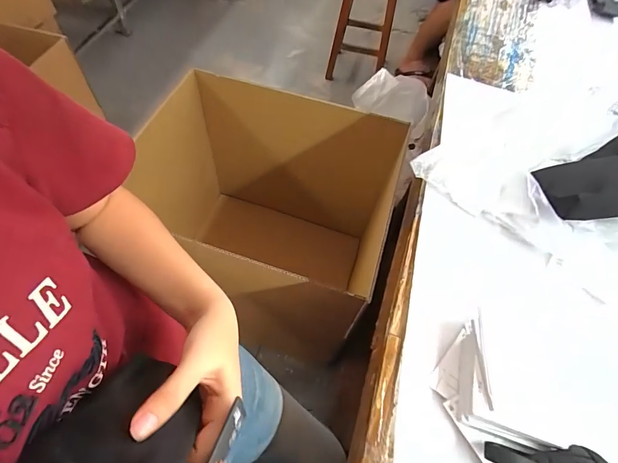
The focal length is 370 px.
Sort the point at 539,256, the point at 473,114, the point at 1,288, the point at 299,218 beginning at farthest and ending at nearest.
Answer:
the point at 299,218
the point at 473,114
the point at 539,256
the point at 1,288

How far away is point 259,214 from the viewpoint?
4.638 feet

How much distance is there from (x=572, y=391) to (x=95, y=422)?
53.9 cm

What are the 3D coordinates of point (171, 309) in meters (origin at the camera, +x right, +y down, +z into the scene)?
(-0.129, 0.073, 0.334)

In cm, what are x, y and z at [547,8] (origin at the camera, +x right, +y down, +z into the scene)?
(60.9, -57.6, 100.1)

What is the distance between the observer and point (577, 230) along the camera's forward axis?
1.795 ft

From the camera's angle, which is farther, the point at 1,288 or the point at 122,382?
the point at 122,382

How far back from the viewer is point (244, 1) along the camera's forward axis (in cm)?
231.5

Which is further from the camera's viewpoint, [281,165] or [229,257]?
[281,165]

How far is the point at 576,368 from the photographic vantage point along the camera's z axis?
498 millimetres

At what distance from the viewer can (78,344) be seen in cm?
24.2

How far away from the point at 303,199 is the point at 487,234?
79.3 cm

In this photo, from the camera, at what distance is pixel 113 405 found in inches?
9.74

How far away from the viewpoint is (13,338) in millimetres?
198

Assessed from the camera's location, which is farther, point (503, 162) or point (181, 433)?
point (503, 162)

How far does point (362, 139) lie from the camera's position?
0.99 metres

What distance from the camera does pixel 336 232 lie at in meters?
1.37

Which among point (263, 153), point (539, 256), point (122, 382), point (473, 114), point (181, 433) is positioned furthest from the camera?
point (263, 153)

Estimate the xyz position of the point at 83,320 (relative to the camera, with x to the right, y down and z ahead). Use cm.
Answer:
(-15.9, 6.3, 24.7)

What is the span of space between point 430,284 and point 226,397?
0.34 m

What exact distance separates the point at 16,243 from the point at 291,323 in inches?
28.40

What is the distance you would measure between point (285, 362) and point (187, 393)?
0.96m

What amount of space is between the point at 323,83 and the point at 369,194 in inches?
44.75
